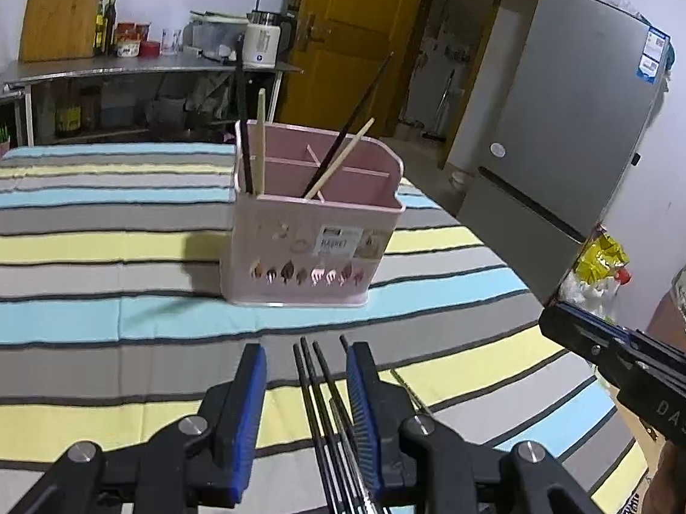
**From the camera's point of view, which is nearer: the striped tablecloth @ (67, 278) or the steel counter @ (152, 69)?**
The striped tablecloth.

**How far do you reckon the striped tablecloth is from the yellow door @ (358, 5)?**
182.8 centimeters.

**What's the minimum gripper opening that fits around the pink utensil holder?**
13.8 centimeters.

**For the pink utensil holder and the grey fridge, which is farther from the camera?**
The grey fridge.

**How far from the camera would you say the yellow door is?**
152.5 centimeters.

